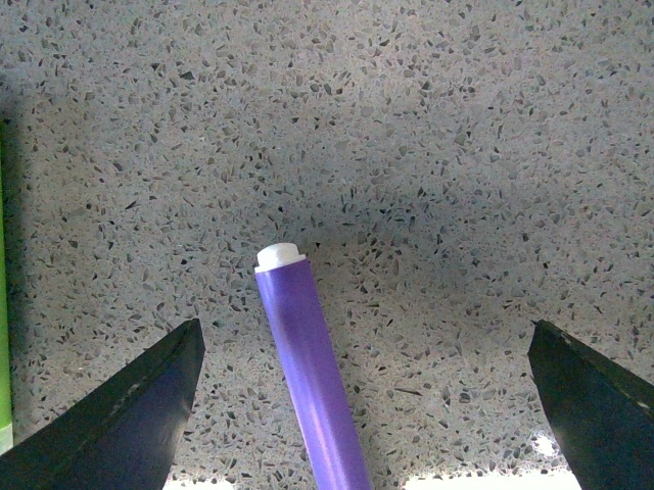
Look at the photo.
Q: Camera-to-surface at x=629, y=38 range, in centimetres?
A: Around 12.6 centimeters.
Q: What's the distance to the surface at x=427, y=415 from the camera position, in centimetres?
A: I'd say 12.8 centimeters.
Q: i need the depth for the surface at x=546, y=41
Answer in centimetres.
A: 12.6 centimeters or so.
Q: Could you estimate how far the surface at x=55, y=381 is from the camera, in centimetres?
A: Somewhere near 12.9 centimeters.
